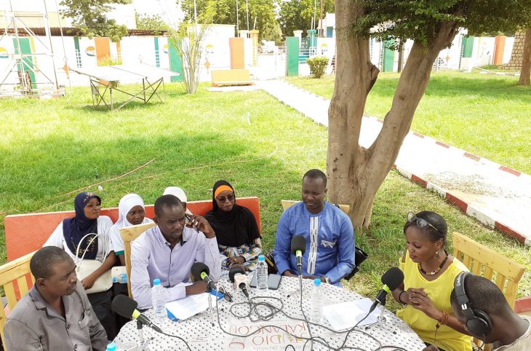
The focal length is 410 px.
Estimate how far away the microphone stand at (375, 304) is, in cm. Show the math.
Edge pixels: (386, 296), (377, 319)
Physical size across the line of sight: about 15.7 cm
Size in pixels = sqrt((386 - 377)^2 + (319 - 296)^2) = 25 px
Depth = focal length * physical size / size in pixels = 410 * 15.7 / 25 = 257.5 cm
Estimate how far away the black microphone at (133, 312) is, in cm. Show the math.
Edge pixels: (111, 306), (163, 332)
Physical size across the line of sight: about 32.4 cm
Size in pixels = sqrt((163 - 111)^2 + (332 - 306)^2) = 58 px
Depth = focal length * physical size / size in pixels = 410 * 32.4 / 58 = 229.0 cm
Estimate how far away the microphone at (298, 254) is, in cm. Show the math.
Edge pixels: (298, 235), (298, 275)
Physical size across the line of sight: about 29.0 cm
Size in pixels = 275 - 235 = 40 px
Depth = focal length * physical size / size in pixels = 410 * 29.0 / 40 = 297.2 cm
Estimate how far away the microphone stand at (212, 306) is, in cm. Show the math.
Edge pixels: (212, 290), (211, 326)
Physical size across the line of sight: about 23.1 cm
Size in pixels = sqrt((212 - 211)^2 + (326 - 290)^2) = 36 px
Depth = focal length * physical size / size in pixels = 410 * 23.1 / 36 = 263.1 cm
